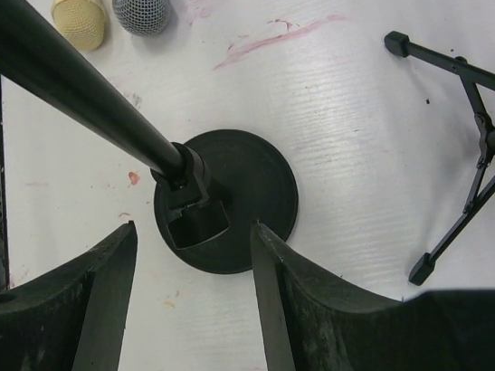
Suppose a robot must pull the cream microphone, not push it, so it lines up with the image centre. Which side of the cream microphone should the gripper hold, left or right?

right

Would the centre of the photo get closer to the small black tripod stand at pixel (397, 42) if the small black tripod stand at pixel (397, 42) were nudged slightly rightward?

no

